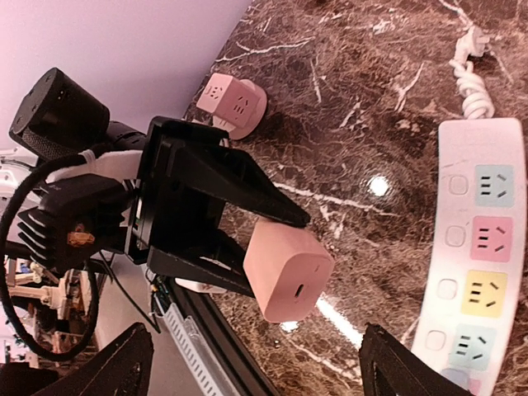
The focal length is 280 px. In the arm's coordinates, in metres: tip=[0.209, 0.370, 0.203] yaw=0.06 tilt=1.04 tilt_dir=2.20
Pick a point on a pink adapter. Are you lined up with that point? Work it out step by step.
Pink adapter: at (289, 267)
Where the gripper would land, going straight down: (398, 309)
Error right in the image ≈ 0.000 m
Error up in the image ≈ 0.029 m
Image right, in the arm's axes = (cos(yaw), sin(yaw)) = (cos(0.06), sin(0.06)) = (0.998, 0.060)
Image up, in the arm's axes = (-sin(yaw), cos(yaw)) = (-0.060, 0.998)
Move = error right × image right + error up × image up = 0.000 × (0.998, 0.060) + 0.029 × (-0.060, 0.998) = (-0.002, 0.029) m
Target = tip + move = (0.209, 0.370) + (-0.002, 0.029) = (0.207, 0.399) m
Length of the move = √((-0.002)² + 0.029²) = 0.029 m
Lined up (within 0.02 m)? 0.029 ≥ 0.02, so no
